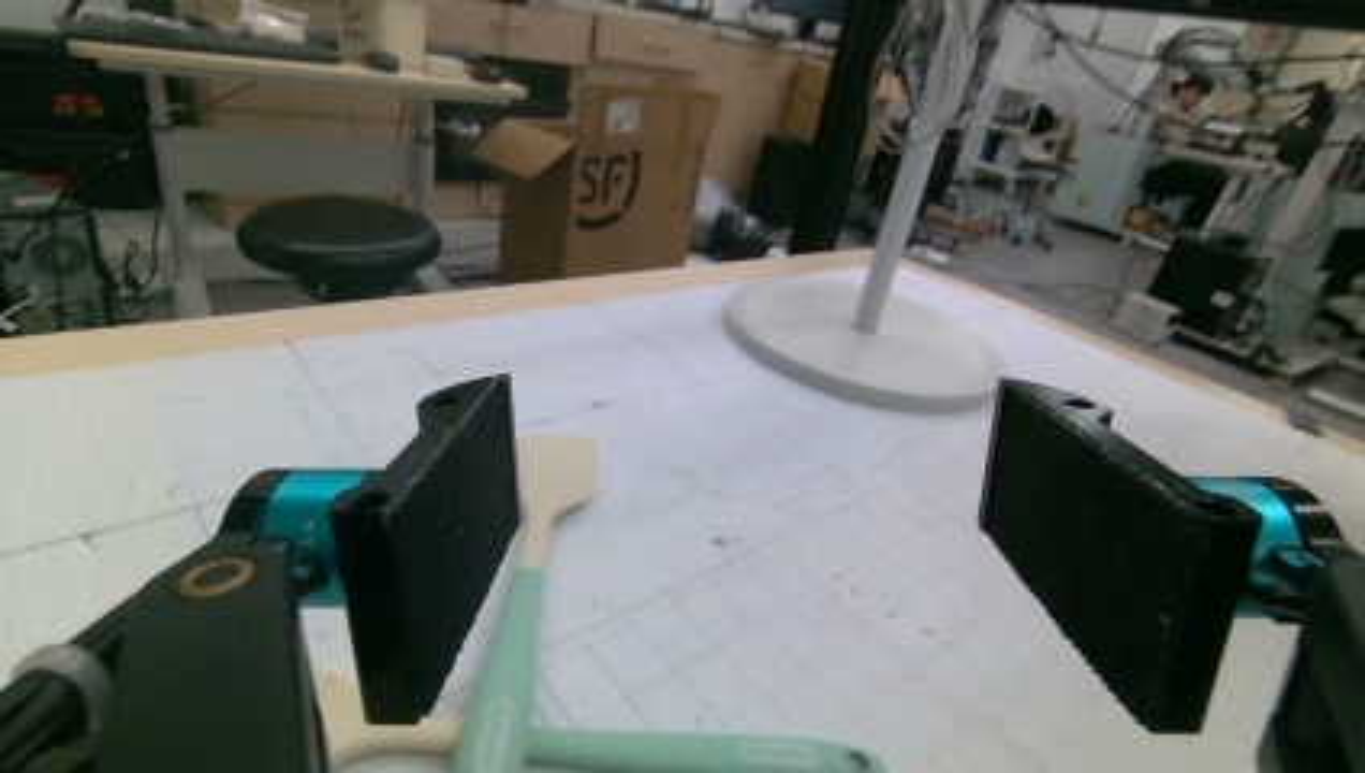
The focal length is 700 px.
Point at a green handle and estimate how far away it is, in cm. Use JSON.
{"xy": [503, 690], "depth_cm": 20.1}
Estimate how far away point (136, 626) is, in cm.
5.5
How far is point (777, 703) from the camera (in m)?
0.230
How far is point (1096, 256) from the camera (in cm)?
408.4
